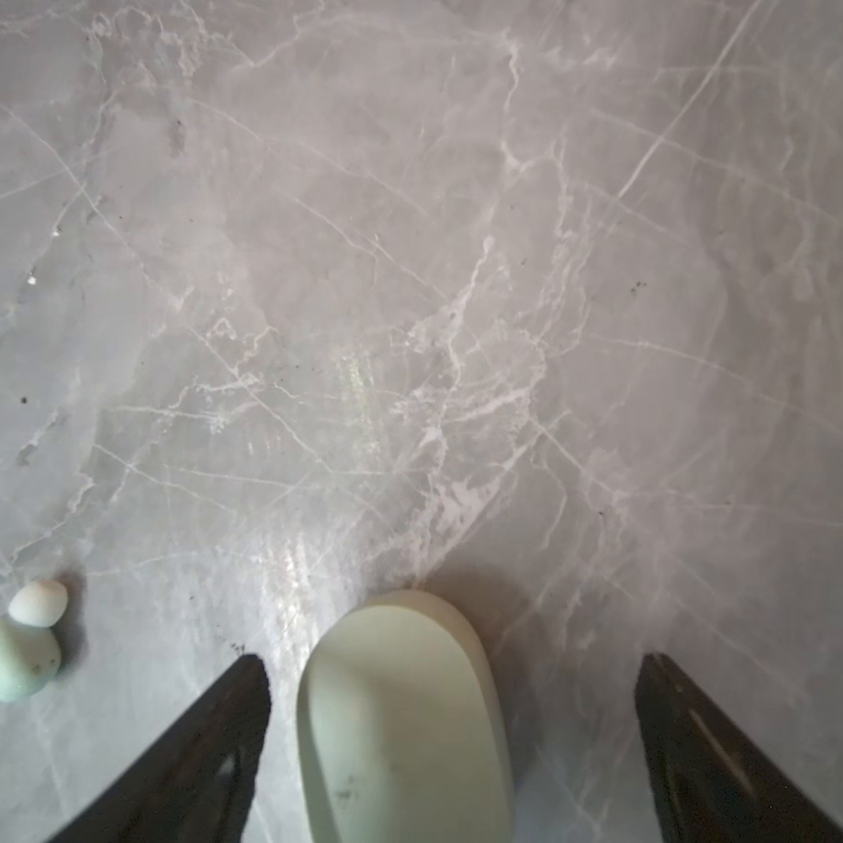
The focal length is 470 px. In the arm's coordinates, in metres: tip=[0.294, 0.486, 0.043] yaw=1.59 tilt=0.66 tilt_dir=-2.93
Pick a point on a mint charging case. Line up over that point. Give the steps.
Mint charging case: at (406, 722)
Where the gripper would land: (446, 677)
Error right in the picture ≈ -0.007 m
Error up in the picture ≈ -0.007 m
Picture right, in the arm's axes = (cos(yaw), sin(yaw)) = (cos(1.59), sin(1.59)) = (-0.019, 1.000)
Picture up, in the arm's axes = (-sin(yaw), cos(yaw)) = (-1.000, -0.019)
Move = error right × picture right + error up × picture up = -0.007 × (-0.019, 1.000) + (-0.007) × (-1.000, -0.019) = (0.007, -0.007) m
Target = tip + move = (0.294, 0.486) + (0.007, -0.007) = (0.301, 0.479) m
Distance to move = √(0.007² + (-0.007)²) = 0.010 m
Lined up to begin with (within 0.02 m)? 0.010 < 0.02, so yes
